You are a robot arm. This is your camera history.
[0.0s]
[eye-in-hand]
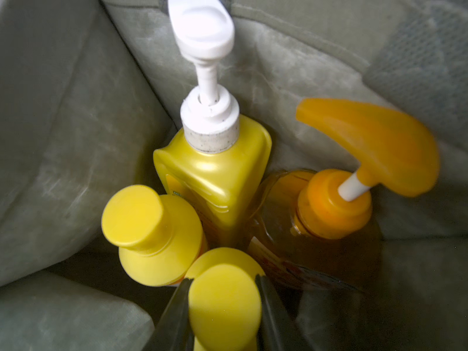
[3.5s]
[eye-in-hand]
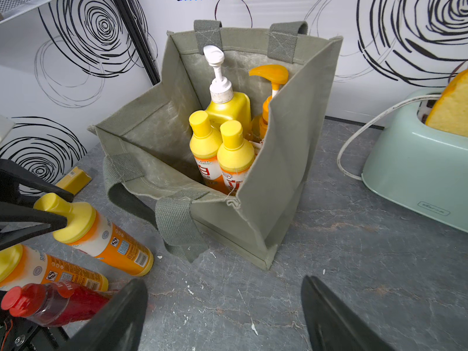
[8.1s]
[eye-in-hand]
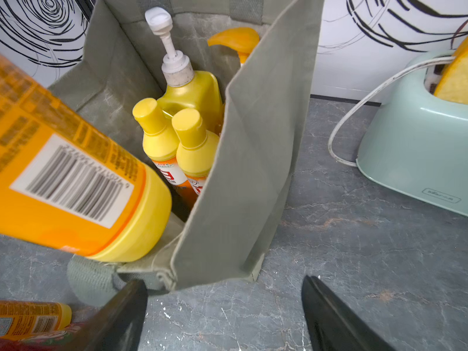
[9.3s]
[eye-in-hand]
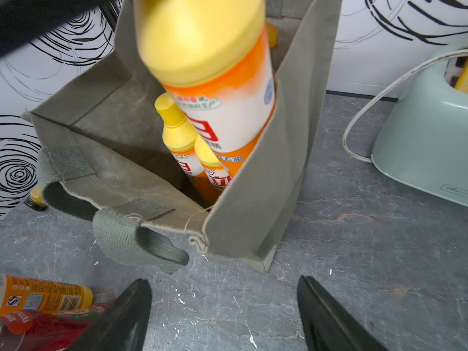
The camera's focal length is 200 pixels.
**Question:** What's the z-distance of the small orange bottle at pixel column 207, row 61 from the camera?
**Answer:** 7.8 cm

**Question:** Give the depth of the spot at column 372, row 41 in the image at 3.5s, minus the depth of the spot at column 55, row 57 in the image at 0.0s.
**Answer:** 36.2 cm

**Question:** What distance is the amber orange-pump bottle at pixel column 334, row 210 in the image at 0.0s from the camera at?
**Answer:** 10.8 cm

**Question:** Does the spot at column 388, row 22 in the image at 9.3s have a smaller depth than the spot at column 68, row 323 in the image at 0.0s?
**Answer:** no

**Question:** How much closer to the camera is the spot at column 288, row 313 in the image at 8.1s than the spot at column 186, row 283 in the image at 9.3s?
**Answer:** 4.8 cm

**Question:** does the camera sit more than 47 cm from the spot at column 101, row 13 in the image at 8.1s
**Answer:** no

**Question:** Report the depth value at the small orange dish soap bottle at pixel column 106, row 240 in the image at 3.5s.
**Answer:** 28.2 cm

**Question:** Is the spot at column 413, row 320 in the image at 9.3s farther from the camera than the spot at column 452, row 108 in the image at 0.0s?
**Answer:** yes

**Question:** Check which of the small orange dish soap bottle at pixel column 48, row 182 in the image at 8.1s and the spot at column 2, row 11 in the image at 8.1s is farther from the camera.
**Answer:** the spot at column 2, row 11 in the image at 8.1s

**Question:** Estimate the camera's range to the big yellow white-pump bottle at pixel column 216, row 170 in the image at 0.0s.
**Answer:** 12.1 cm

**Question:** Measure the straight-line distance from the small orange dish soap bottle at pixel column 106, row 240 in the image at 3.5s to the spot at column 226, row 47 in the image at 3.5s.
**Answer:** 31.7 cm

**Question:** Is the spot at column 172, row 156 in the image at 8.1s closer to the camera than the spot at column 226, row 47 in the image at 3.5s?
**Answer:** yes

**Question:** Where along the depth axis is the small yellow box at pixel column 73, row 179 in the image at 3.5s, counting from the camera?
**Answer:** 52.8 cm

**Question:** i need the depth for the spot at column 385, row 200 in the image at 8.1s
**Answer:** 35.3 cm

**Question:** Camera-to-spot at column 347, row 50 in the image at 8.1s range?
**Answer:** 44.3 cm

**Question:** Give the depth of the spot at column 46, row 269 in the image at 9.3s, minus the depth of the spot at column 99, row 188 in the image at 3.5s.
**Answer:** -14.7 cm

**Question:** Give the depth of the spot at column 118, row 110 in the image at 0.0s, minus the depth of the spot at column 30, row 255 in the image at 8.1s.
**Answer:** -27.4 cm

